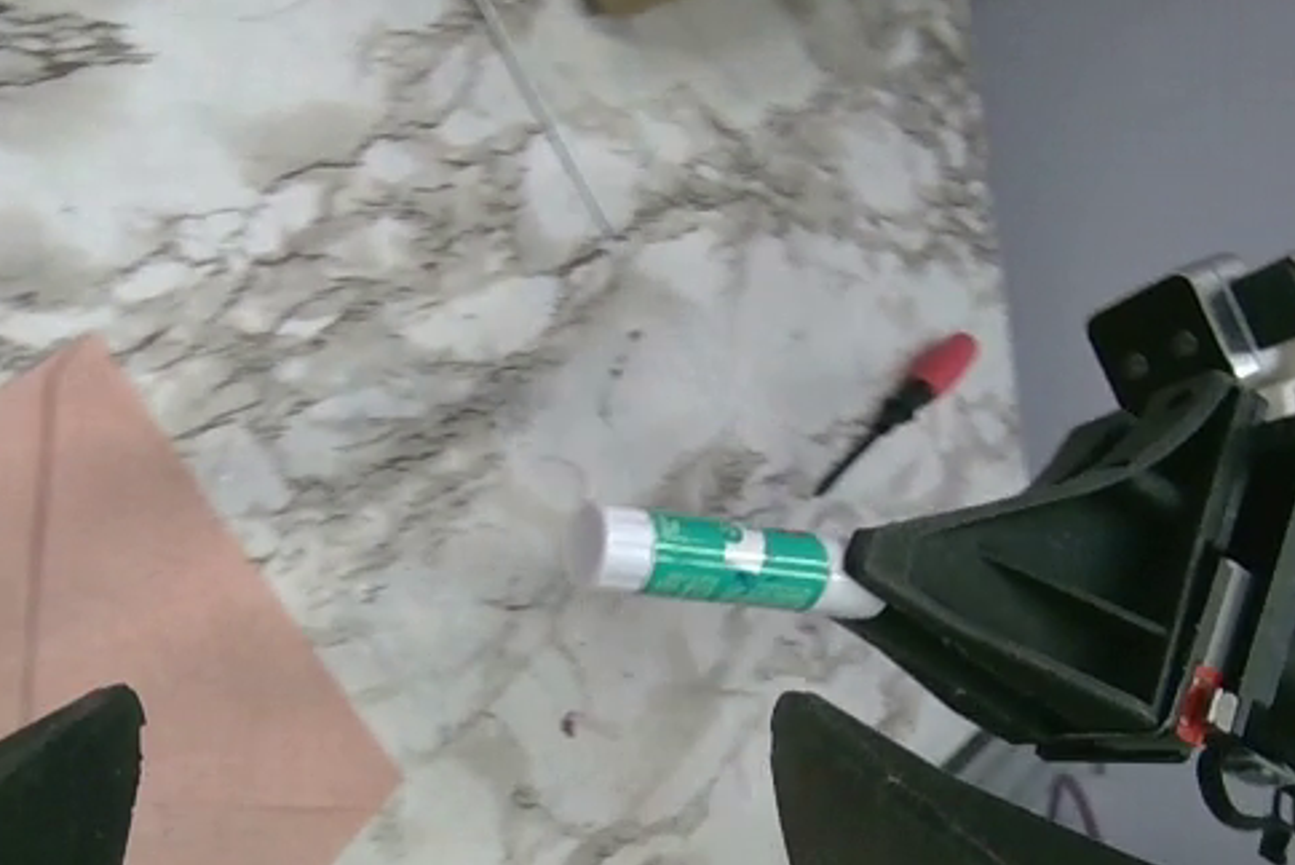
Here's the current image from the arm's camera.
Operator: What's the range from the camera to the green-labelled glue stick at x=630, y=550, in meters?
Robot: Maybe 0.227 m.
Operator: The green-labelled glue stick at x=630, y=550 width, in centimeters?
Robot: 1.8 cm, roughly.
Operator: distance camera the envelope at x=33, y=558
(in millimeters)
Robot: It's roughly 262 mm from the lens.
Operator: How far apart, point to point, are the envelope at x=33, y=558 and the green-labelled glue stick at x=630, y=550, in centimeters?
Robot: I get 15.0 cm.
